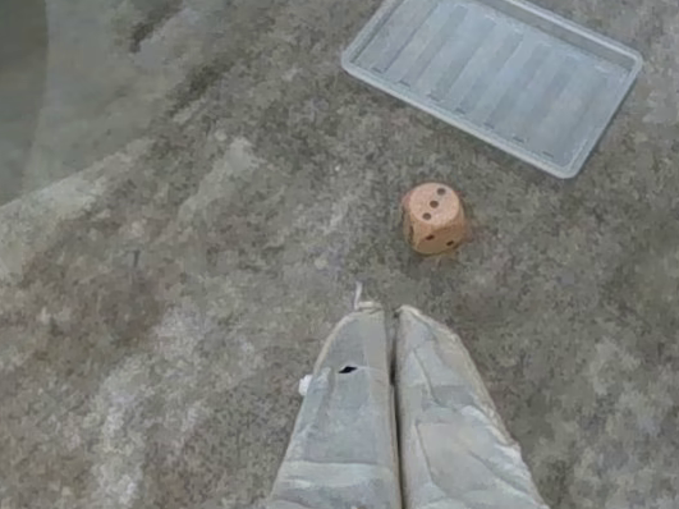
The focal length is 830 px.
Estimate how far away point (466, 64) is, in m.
0.87
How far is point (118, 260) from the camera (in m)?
0.78
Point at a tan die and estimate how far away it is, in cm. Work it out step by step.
Position in the image: (435, 218)
Edge pixels: (427, 183), (441, 254)
Apparent size = √((441 − 427)² + (254 − 183)²) = 72 px
Physical size ≈ 6.5 cm
Distance = focal length × physical size ÷ apparent size = 830 × 6.5 ÷ 72 = 74.9 cm
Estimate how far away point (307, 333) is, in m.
0.75
